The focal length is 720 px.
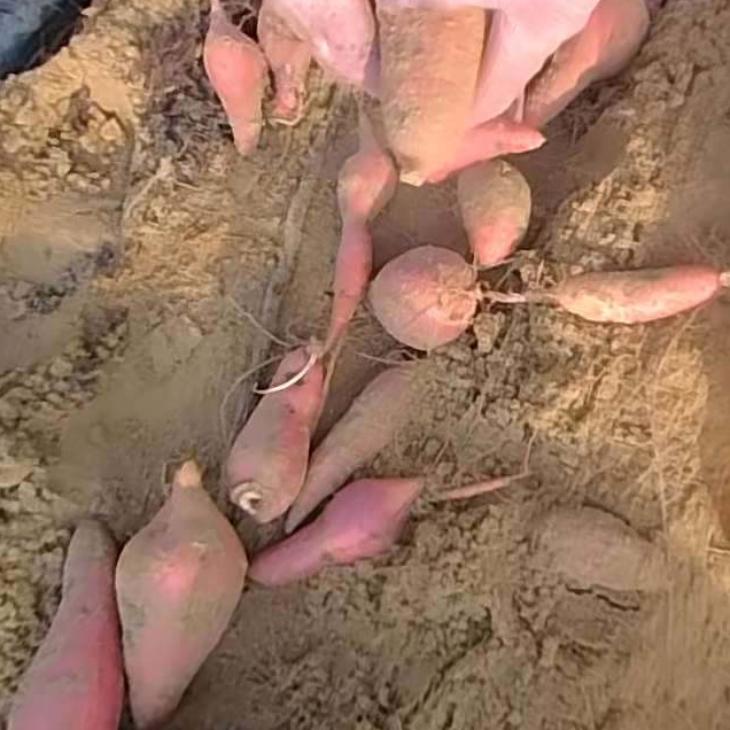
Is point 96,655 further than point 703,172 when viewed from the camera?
No

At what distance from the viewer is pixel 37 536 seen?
44.0cm

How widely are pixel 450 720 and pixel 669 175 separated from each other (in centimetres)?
36.2

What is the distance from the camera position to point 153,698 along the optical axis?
414 millimetres

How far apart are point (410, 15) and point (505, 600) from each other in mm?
310

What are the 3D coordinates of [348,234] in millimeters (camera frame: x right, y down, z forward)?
(-11, -93, 501)

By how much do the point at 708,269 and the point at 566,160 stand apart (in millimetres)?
150

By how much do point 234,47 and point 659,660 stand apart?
497mm

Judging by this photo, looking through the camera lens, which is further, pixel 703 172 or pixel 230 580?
pixel 703 172

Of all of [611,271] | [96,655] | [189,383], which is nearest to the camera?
[96,655]

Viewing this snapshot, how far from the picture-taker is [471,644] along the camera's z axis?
0.41 meters

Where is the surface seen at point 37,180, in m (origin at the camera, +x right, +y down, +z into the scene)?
(-0.247, -0.141, 0.548)

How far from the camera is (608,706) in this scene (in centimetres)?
40.4

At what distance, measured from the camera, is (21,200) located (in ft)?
1.76

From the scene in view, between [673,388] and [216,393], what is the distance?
0.29 meters

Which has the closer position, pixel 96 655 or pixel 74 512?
pixel 96 655

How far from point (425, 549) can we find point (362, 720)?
0.09m

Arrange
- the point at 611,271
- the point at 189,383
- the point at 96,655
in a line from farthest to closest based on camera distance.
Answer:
the point at 189,383, the point at 611,271, the point at 96,655

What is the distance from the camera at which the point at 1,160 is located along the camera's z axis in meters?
0.53

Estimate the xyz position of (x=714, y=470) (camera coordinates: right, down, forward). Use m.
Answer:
(0.216, 0.064, 0.443)

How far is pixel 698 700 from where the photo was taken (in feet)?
1.39

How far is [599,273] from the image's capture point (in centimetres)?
44.7

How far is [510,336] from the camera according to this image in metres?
0.47
